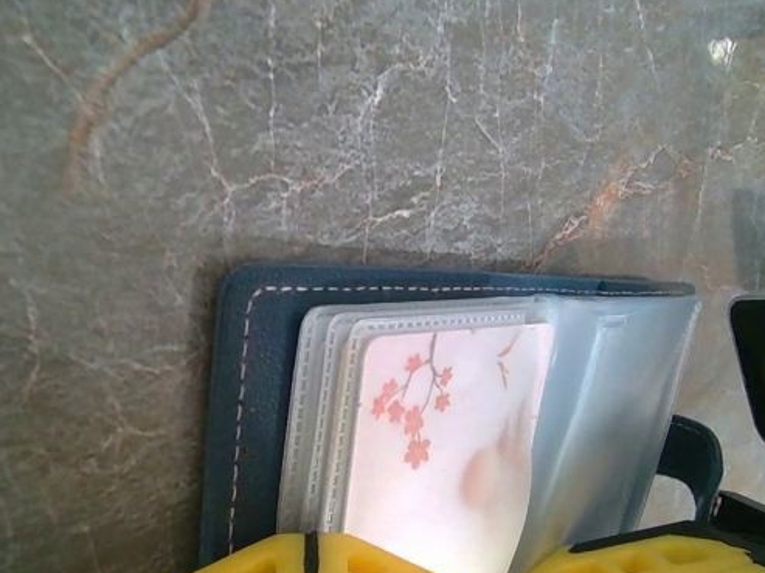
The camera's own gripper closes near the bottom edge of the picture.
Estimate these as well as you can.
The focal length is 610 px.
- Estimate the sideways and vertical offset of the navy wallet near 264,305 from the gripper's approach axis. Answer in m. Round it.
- 0.01 meters to the left, 0.04 meters up
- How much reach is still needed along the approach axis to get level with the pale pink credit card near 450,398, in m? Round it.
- 0.02 meters
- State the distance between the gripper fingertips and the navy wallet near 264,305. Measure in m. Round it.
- 0.04 meters
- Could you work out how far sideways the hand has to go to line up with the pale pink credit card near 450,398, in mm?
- 23 millimeters to the right
